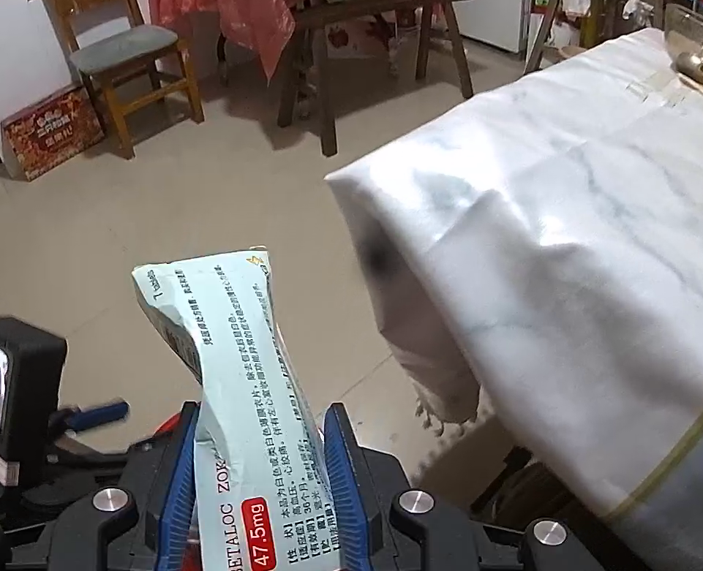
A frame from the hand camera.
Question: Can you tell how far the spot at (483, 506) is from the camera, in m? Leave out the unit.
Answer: 0.741

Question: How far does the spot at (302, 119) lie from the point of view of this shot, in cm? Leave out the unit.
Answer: 169.2

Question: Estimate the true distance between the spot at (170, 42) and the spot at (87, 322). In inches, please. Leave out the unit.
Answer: 41.0

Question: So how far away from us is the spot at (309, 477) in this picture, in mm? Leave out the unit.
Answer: 98

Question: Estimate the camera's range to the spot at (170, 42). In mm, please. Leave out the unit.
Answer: 1359

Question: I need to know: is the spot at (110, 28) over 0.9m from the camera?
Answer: Yep

